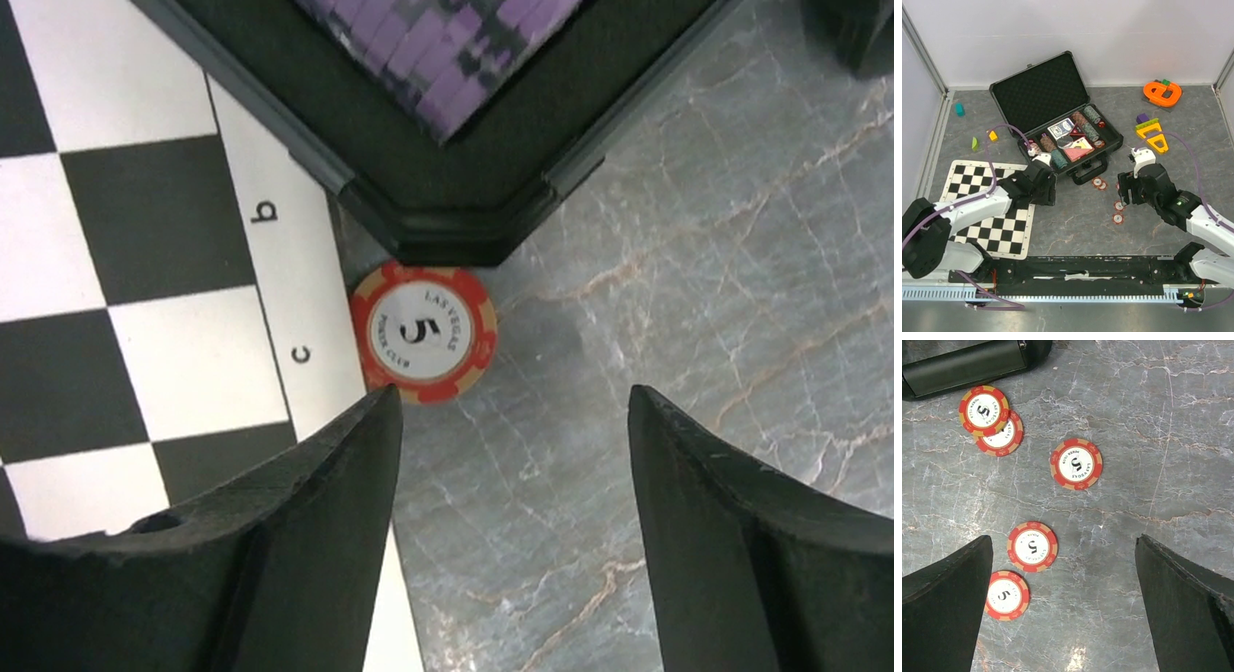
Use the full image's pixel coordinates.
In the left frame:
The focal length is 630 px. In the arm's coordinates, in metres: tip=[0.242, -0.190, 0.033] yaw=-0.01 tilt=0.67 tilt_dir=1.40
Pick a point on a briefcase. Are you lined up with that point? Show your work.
Briefcase: at (456, 214)
Where the gripper would land if lowered vertically: (503, 372)
Error right in the picture ≈ -0.013 m
Error up in the picture ≈ 0.046 m
Picture right, in the arm's axes = (cos(yaw), sin(yaw)) = (cos(-0.01), sin(-0.01)) = (1.000, -0.010)
Picture up, in the arm's axes = (-sin(yaw), cos(yaw)) = (0.010, 1.000)
Move = error right * picture right + error up * picture up = -0.013 * (1.000, -0.010) + 0.046 * (0.010, 1.000) = (-0.013, 0.046) m
Target = tip + move = (0.242, -0.190) + (-0.013, 0.046) = (0.229, -0.144) m
Length of the move = sqrt((-0.013)^2 + 0.046^2) = 0.048 m
Lined up (within 0.02 m)? 0.048 >= 0.02, so no
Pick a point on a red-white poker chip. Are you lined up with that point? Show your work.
Red-white poker chip: at (423, 332)
Where the gripper would land if lowered vertically: (503, 372)
Error right in the picture ≈ -0.021 m
Error up in the picture ≈ 0.013 m
Picture right, in the arm's axes = (cos(yaw), sin(yaw)) = (cos(-0.01), sin(-0.01)) = (1.000, -0.010)
Picture up, in the arm's axes = (-sin(yaw), cos(yaw)) = (0.010, 1.000)
Move = error right * picture right + error up * picture up = -0.021 * (1.000, -0.010) + 0.013 * (0.010, 1.000) = (-0.021, 0.013) m
Target = tip + move = (0.242, -0.190) + (-0.021, 0.013) = (0.221, -0.177) m
Length of the move = sqrt((-0.021)^2 + 0.013^2) = 0.025 m
Lined up (within 0.02 m)? 0.025 >= 0.02, so no
